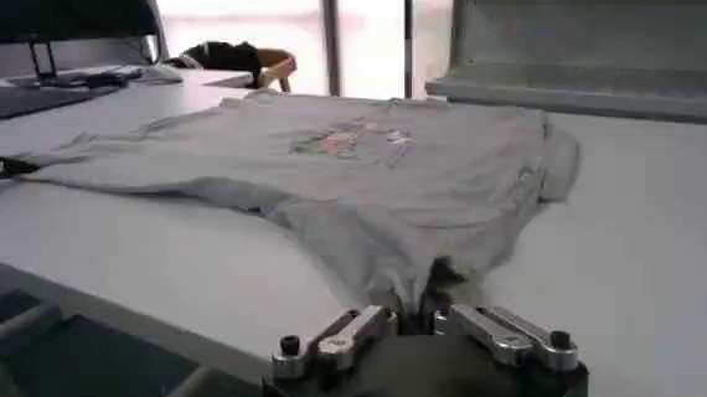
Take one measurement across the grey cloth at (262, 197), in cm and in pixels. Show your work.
True span ≈ 43.1 cm
Opposite edges: (82, 188), (535, 211)
Span in pixels = √((535 − 82)² + (211 − 188)²) = 454 px
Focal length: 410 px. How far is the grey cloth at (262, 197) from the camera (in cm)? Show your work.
Depth = focal length × true span ÷ span in pixels = 410 × 43.1 ÷ 454 = 38.9 cm
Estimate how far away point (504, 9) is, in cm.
141.6
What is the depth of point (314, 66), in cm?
208.2
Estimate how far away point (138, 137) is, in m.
0.542
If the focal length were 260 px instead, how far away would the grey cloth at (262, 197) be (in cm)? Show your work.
Depth = focal length × true span ÷ span in pixels = 260 × 43.1 ÷ 454 = 24.7 cm
